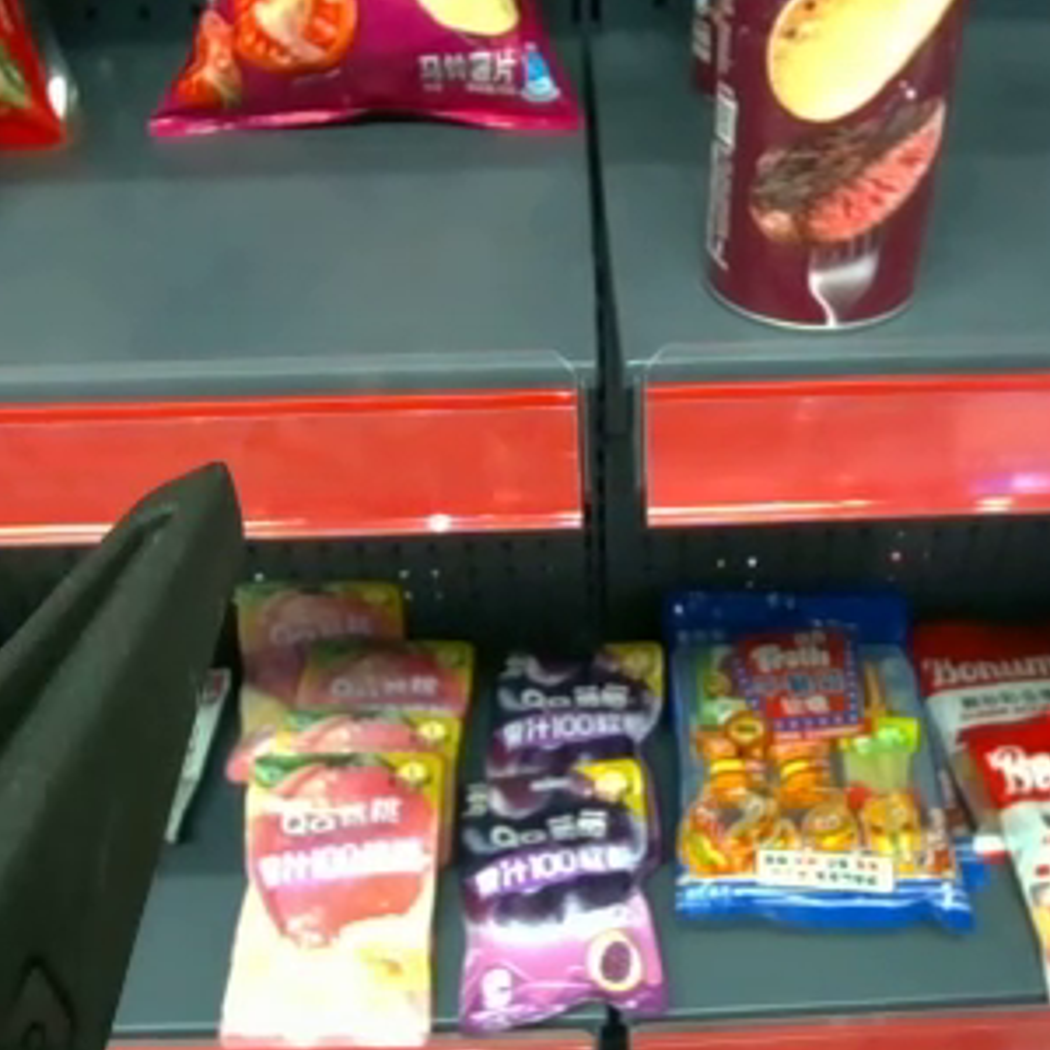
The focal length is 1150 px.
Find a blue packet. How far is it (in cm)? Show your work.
Pixel: (813, 757)
Edges: (680, 759), (939, 759)
Size in the image = 939 - 680 = 259 px
True size: about 15.5 cm
Depth = focal length * true size / size in the image = 1150 * 15.5 / 259 = 68.8 cm
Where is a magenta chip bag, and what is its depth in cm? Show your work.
Pixel: (362, 1)
Edges: (202, 24), (542, 18)
Size in the image = sqrt((542 - 202)^2 + (24 - 18)^2) = 340 px
True size: about 13.2 cm
Depth = focal length * true size / size in the image = 1150 * 13.2 / 340 = 44.6 cm
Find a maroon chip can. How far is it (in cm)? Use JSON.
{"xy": [834, 106], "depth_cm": 29.8}
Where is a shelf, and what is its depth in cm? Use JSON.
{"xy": [190, 264], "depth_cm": 37.8}
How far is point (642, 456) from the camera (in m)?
0.33
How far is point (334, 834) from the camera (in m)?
0.65
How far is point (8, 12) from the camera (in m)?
0.46
